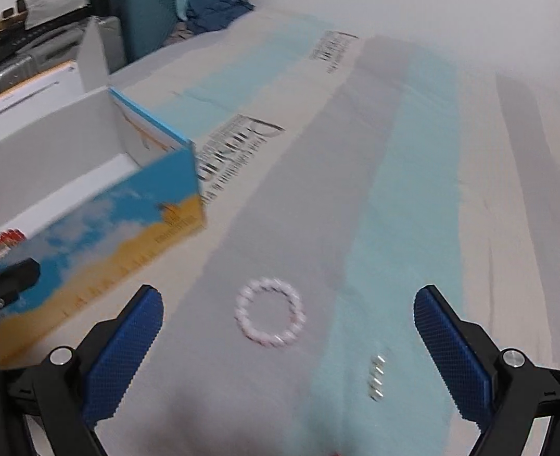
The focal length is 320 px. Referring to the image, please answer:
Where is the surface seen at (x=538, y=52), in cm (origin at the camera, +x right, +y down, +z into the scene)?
(88.5, -58.0, 69.9)

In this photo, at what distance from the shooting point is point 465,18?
0.755 m

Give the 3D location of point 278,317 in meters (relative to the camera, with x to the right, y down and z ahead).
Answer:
(-0.002, 0.088, 0.308)

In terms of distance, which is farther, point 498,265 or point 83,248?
point 498,265

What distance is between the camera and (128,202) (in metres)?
0.269

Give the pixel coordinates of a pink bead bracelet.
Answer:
[268, 320]

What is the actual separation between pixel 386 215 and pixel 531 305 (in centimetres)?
24.3

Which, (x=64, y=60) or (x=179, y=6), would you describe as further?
(x=179, y=6)

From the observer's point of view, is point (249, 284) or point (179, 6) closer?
point (249, 284)

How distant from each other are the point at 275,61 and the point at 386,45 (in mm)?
381

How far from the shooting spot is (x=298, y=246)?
37.1 cm

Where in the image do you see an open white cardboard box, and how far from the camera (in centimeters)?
[39, 170], 36.6 centimeters

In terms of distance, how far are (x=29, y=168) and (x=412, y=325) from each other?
53.3cm

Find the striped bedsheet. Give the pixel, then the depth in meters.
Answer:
[465, 201], 0.448 meters

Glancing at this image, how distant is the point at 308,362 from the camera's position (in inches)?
10.97

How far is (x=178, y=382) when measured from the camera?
0.841ft

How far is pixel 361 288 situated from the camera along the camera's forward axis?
0.335 m

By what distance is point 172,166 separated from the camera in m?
0.286

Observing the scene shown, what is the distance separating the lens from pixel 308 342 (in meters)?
0.292

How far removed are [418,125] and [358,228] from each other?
0.338 meters
